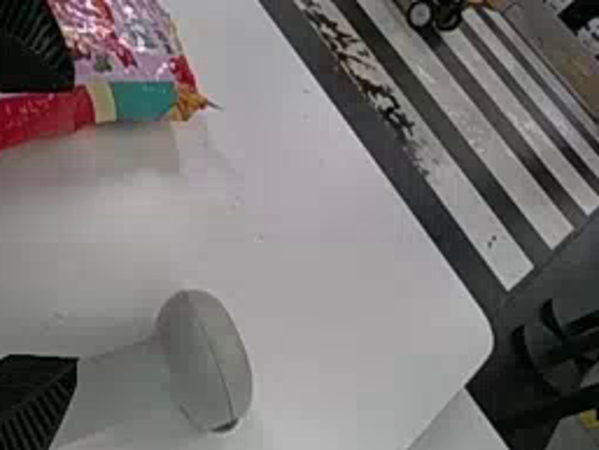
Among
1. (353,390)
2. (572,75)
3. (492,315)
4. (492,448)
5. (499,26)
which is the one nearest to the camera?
(353,390)

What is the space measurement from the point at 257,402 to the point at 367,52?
2.73 meters

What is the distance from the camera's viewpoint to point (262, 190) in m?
0.42

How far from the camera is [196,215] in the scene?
0.36m

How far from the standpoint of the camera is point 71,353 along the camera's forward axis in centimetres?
25.3

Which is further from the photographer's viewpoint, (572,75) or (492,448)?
(572,75)

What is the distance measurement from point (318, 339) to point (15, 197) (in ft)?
0.72

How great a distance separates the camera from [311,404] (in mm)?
328

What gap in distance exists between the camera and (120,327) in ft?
0.91

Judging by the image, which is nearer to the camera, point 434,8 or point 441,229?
point 441,229

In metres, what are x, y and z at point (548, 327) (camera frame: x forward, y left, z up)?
(2.296, -1.086, -0.450)

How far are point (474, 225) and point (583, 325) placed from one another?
0.64 m

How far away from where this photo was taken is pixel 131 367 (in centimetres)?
26.8

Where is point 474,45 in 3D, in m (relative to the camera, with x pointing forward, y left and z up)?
(4.251, -1.426, 1.477)

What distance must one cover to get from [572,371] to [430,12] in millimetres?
2426

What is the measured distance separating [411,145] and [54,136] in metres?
2.28

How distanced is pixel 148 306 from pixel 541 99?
497.1cm

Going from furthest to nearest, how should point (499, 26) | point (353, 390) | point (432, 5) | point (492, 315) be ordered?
point (499, 26) → point (432, 5) → point (492, 315) → point (353, 390)

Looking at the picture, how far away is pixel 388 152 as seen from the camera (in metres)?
2.28

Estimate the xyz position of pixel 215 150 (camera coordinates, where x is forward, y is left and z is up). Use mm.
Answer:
(408, 69, 61)

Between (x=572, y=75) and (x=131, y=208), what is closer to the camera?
(x=131, y=208)

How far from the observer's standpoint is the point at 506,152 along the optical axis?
323.6 centimetres

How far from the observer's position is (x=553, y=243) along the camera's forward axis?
112.41 inches
